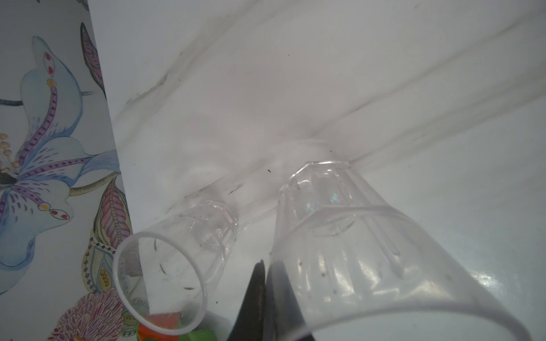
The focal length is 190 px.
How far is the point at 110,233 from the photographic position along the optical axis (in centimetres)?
24.2

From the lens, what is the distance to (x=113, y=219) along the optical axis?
245 mm

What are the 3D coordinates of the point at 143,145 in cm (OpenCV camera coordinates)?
(-12.1, -1.8, 18.3)

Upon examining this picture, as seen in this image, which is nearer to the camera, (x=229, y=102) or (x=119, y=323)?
(x=229, y=102)

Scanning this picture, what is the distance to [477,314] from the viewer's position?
0.489 feet

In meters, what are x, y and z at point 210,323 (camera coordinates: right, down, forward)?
(-0.063, 0.158, 0.205)

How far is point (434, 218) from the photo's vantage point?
0.467 ft

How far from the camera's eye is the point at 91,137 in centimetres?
22.1

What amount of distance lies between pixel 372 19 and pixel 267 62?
2.97 inches

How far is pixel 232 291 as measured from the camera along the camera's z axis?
0.631 ft

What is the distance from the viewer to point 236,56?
0.15 m

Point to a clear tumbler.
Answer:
(354, 251)

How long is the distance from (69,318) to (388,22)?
15.03 inches

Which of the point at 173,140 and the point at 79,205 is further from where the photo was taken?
the point at 79,205

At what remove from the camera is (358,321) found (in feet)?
0.55

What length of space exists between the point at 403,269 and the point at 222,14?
0.768 feet

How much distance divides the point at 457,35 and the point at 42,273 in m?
0.38

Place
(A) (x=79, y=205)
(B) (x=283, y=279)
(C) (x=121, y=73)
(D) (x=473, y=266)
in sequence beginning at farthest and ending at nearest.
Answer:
(A) (x=79, y=205)
(C) (x=121, y=73)
(D) (x=473, y=266)
(B) (x=283, y=279)
